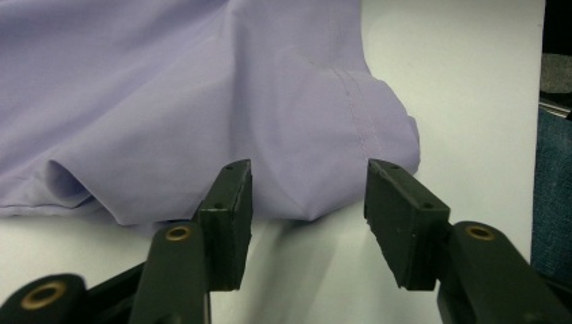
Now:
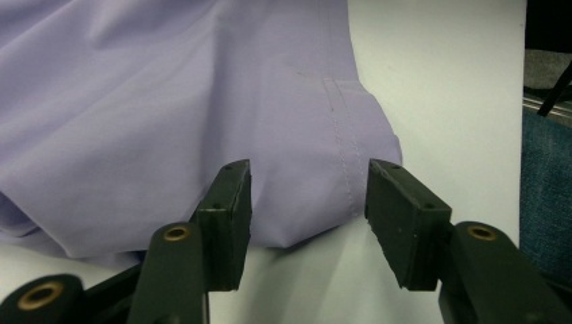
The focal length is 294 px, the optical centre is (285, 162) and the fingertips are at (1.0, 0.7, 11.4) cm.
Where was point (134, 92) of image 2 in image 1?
[166, 78]
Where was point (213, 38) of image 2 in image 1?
[232, 30]
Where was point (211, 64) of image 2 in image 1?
[232, 54]
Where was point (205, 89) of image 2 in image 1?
[229, 77]
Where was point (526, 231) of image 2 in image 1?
[539, 224]
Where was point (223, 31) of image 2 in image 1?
[240, 24]
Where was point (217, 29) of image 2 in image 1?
[235, 22]
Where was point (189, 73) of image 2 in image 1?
[215, 61]
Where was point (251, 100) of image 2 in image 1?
[272, 89]
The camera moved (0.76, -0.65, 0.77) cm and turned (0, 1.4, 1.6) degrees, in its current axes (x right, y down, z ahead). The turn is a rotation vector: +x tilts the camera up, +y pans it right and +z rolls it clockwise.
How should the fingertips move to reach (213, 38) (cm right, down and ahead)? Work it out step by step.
In image 1: (232, 30)
Lens distortion: small
Without the rotation = (232, 30) rotated by (0, -1.4, -1.6) degrees = (221, 31)
Shift in x = 221 − 213 = 8 px, too small to triangulate
Estimated depth ≈ 15.8 cm
Right of the camera = (x − centre x) × depth / focal length = (213 − 285) × 15.8 / 294 = -3.9 cm
Down from the camera = (y − centre y) × depth / focal length = (38 − 162) × 15.8 / 294 = -6.7 cm
From the fingertips = (right, down, depth) − fingertips = (-3.9, -6.7, 15.8) − (1.0, 0.7, 11.4) = (-4.9, -7.4, 4.4) cm
Would the fingertips close on that exact spot? no
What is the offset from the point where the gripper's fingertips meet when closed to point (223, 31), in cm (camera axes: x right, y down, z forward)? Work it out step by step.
In image 1: (240, 24)
Lens distortion: small
Without the rotation = (240, 24) rotated by (0, -1.4, -1.6) degrees = (229, 25)
Shift in x = 229 − 223 = 6 px, too small to triangulate
Estimated depth ≈ 16.7 cm
Right of the camera = (x − centre x) × depth / focal length = (223 − 285) × 16.7 / 294 = -3.5 cm
Down from the camera = (y − centre y) × depth / focal length = (31 − 162) × 16.7 / 294 = -7.4 cm
From the fingertips = (right, down, depth) − fingertips = (-3.5, -7.4, 16.7) − (1.0, 0.7, 11.4) = (-4.5, -8.1, 5.3) cm
Would the fingertips close on that exact spot? no
